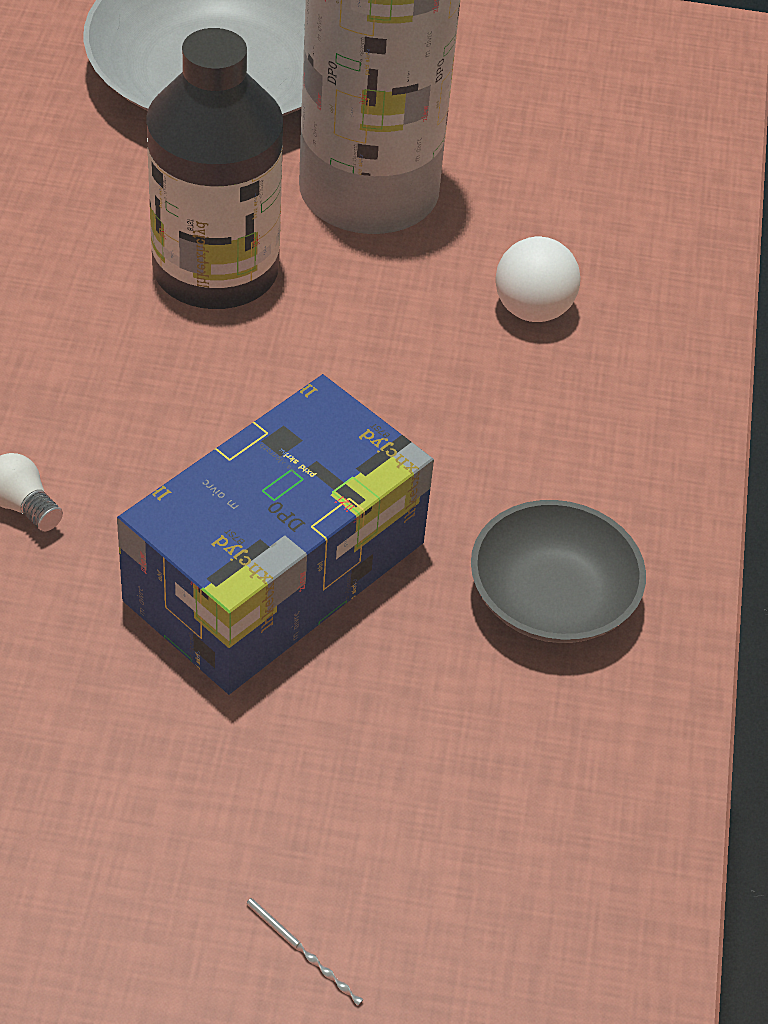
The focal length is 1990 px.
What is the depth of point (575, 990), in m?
0.78
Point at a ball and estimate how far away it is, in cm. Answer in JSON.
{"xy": [537, 279], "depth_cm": 98.5}
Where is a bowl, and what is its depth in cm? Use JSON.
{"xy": [558, 570], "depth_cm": 91.1}
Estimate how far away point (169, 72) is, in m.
1.12
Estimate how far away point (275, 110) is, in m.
0.95
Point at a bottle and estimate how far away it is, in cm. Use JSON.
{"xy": [215, 177], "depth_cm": 94.1}
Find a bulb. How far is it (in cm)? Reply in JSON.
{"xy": [26, 492], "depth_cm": 90.0}
